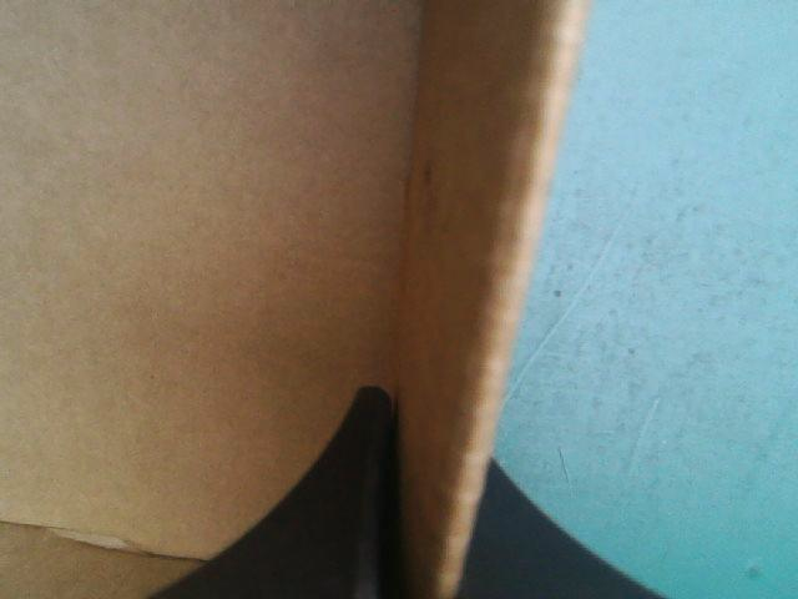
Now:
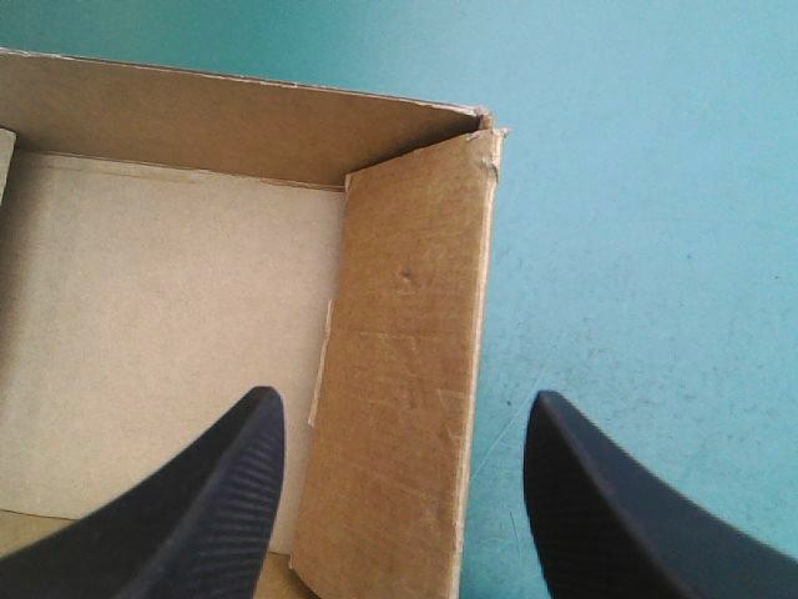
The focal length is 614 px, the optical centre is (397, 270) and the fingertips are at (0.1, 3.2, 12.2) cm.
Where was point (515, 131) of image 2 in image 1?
out of view
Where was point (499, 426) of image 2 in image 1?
[543, 327]
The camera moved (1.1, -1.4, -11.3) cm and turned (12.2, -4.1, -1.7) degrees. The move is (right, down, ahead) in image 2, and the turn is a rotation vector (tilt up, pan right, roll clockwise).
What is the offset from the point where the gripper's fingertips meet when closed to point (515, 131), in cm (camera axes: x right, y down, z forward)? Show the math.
Match in image 1: out of view, so can't triangulate
Depth by eye ≈ 32.4 cm
Right of the camera = (x - centre x) · depth / focal length = (515 - 397) · 32.4 / 614 = 6.2 cm
Down from the camera = (y - centre y) · depth / focal length = (131 - 270) · 32.4 / 614 = -7.3 cm
Offset = (right, down, depth) - fingertips = (6.2, -7.3, 32.4) - (0.1, 3.2, 12.2) = (6.1, -10.5, 20.2) cm
Between the fingers? no
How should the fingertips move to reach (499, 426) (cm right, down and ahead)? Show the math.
Match in image 1: (543, 327)
Lens distortion: small
Corrected for the turn = (543, 327) rotated by (-12.2, 4.1, 1.7) degrees = (594, 472)
Disparity in x = 594 - 499 = 95 px
Pixels from centre = 594 - 397 = 197 px
Depth = (focal length · move right - pixels from centre · move ahead) / disparity = (614 · 1.1 - 197 · (-11.3)) / 95 = (675.4 - (-2226.1)) / 95 = 2901.5 / 95 = 30.5 cm
Right of the camera = (x - centre x) · depth / focal length = (499 - 397) · 30.5 / 614 = 5.1 cm
Down from the camera = (y - centre y) · depth / focal length = (426 - 270) · 30.5 / 614 = 7.7 cm
Offset = (right, down, depth) - fingertips = (5.1, 7.7, 30.5) - (0.1, 3.2, 12.2) = (5.0, 4.5, 18.3) cm
Between the fingers? no
